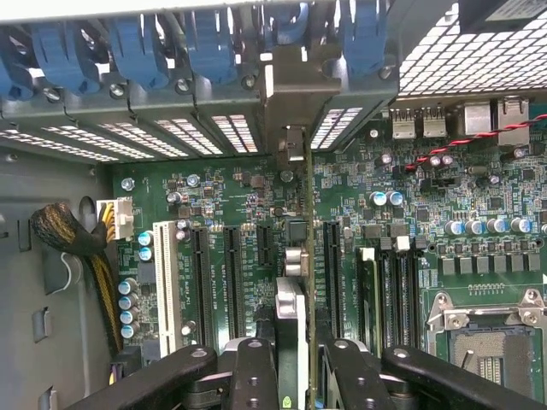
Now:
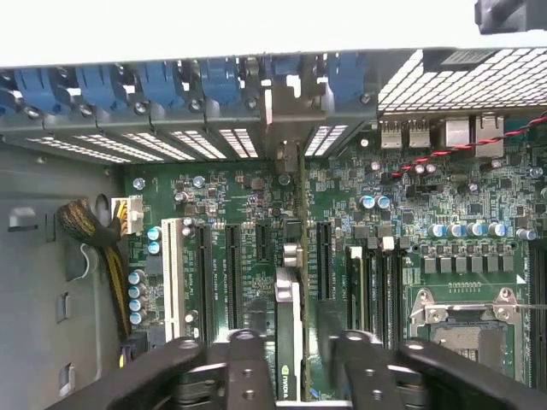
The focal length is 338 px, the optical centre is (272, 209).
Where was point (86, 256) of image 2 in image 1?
[68, 266]
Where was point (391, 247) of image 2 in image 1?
[407, 247]
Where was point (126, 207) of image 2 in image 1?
[113, 210]
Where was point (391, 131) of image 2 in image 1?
[404, 119]
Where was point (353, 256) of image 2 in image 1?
[365, 258]
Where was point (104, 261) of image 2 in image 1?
[91, 270]
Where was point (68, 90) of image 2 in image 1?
[30, 70]
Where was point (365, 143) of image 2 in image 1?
[374, 133]
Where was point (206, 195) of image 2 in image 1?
[201, 195]
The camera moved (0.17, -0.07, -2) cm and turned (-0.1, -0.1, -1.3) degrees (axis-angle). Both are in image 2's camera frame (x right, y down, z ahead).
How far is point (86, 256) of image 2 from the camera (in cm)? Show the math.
Same point in image 1: (68, 266)
Lens distortion: small
Corrected for the turn = (68, 266) rotated by (0.1, 0.1, 1.3) degrees = (68, 261)
Parallax in x = 68 - 86 = -18 px
Pixels from centre = 68 - 272 = -204 px
Depth = (focal length × move right - pixels from centre × move ahead) / parallax = (338 × 0.17 - (-204) × (-2)) / (-18) = (57.46 - 408) / (-18) = -350.54 / (-18) = 19.5 cm
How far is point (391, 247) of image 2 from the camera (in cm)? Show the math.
Same point in image 1: (407, 247)
Lens distortion: small
Corrected for the turn = (407, 247) rotated by (0.1, 0.1, 1.3) degrees = (407, 249)
Parallax in x = 407 - 391 = 16 px
Pixels from centre = 407 - 272 = 135 px
Depth = (focal length × move right - pixels from centre × move ahead) / parallax = (338 × 0.17 - 135 × (-2)) / 16 = (57.46 - (-270)) / 16 = 327.46 / 16 = 20.5 cm
